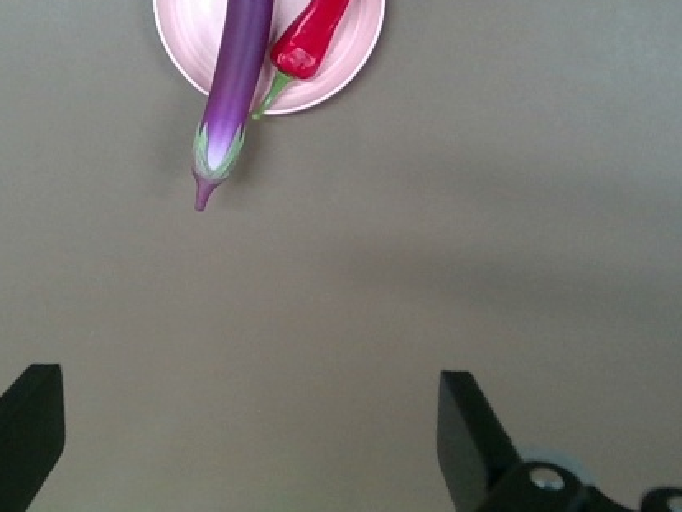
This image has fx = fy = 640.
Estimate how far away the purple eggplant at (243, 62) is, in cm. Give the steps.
Actual size ≈ 3.5 cm
Edges: (218, 58), (260, 66)
Size in pixels = √((260 − 218)² + (66 − 58)²) = 43 px
Distance = focal length × actual size / size in pixels = 640 × 3.5 / 43 = 52.1 cm
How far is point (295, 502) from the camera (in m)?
0.648
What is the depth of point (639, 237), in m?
0.591
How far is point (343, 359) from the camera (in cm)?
62.0
